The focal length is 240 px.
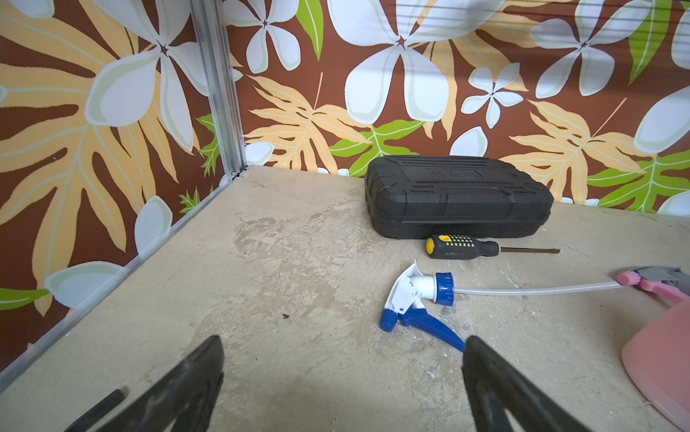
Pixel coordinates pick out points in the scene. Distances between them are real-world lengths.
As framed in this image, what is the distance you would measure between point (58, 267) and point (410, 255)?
388 mm

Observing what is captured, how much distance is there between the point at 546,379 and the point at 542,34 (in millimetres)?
439

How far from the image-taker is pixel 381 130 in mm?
473

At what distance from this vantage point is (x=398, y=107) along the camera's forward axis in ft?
1.47

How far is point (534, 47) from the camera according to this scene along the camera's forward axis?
0.38 meters

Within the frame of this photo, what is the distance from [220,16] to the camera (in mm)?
404

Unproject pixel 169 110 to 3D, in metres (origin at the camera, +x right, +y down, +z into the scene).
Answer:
(-0.262, -0.145, 0.362)

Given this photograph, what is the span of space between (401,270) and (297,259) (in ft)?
0.41

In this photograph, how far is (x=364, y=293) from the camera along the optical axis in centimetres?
26.1

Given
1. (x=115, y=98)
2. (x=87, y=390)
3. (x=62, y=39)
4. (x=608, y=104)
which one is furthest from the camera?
(x=608, y=104)

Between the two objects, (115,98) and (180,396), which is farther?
(115,98)

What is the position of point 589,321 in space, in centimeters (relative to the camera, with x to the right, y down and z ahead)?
(25.4, 10.4, 24.9)

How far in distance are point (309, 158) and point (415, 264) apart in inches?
13.20

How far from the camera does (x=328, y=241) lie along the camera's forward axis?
12.82 inches

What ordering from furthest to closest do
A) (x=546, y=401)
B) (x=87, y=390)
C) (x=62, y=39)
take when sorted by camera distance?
(x=62, y=39)
(x=87, y=390)
(x=546, y=401)

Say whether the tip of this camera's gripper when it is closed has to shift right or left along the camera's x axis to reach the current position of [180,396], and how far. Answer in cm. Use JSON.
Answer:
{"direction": "left", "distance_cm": 4.7}

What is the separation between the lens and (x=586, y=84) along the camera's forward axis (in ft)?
1.28

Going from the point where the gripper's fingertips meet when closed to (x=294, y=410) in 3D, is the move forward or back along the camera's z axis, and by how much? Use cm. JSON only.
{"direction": "forward", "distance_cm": 8.0}

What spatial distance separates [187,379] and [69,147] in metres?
0.31

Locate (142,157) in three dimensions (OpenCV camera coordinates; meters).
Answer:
(-0.274, -0.072, 0.328)

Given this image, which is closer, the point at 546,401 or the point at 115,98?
the point at 546,401

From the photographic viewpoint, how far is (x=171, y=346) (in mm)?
206

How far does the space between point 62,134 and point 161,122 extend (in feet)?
0.41

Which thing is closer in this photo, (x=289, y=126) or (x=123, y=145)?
(x=123, y=145)

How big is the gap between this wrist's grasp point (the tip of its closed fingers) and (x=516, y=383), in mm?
56

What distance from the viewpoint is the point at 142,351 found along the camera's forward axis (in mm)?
201

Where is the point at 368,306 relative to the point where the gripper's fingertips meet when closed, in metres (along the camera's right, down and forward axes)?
(0.025, 0.039, 0.153)
